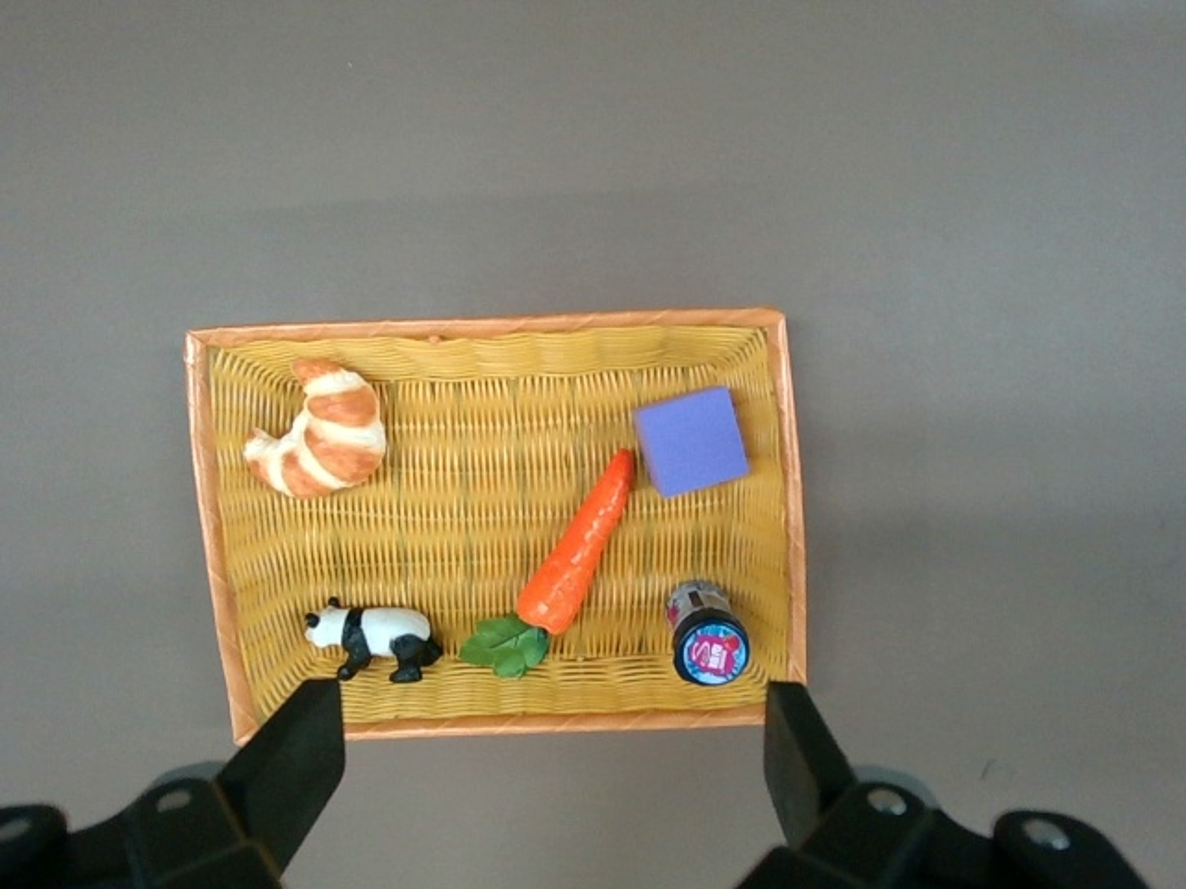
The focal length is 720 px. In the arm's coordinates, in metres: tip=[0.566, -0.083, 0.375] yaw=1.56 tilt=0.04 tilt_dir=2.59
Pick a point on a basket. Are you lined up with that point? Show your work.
Basket: pixel (504, 408)
Going straight down, the gripper lands at: (575, 514)
Offset right in the image ≈ -0.051 m
Offset up in the image ≈ 0.076 m
Image right, in the arm's axes = (cos(yaw), sin(yaw)) = (cos(1.56), sin(1.56)) = (0.011, 1.000)
Image up, in the arm's axes = (-sin(yaw), cos(yaw)) = (-1.000, 0.011)
Move = offset right × image right + offset up × image up = -0.051 × (0.011, 1.000) + 0.076 × (-1.000, 0.011) = (-0.077, -0.050) m
New position = tip + move = (0.566, -0.083) + (-0.077, -0.050) = (0.489, -0.133) m
Distance to move = √((-0.077)² + (-0.050)²) = 0.092 m
Lined up (within 0.02 m)? 0.092 ≥ 0.02, so no
